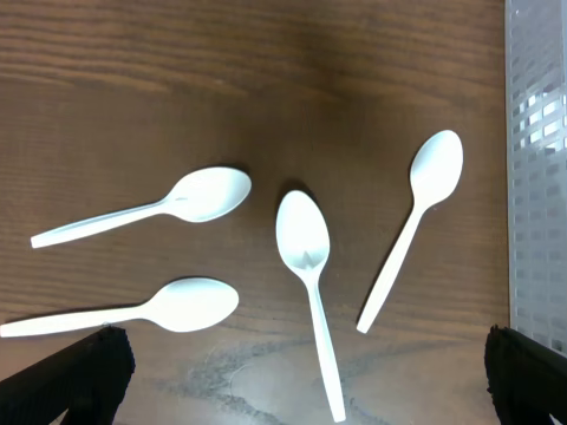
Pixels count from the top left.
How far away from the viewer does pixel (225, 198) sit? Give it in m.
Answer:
Depth: 0.28 m.
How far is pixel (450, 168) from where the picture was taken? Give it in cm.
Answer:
29 cm, roughly.
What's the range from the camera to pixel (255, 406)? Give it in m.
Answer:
Pixel (255, 406) sits about 0.27 m away.
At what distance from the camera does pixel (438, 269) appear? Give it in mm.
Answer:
283 mm, roughly.
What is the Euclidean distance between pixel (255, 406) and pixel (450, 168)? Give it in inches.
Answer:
Estimated: 9 in.
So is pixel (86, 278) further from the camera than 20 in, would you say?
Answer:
no
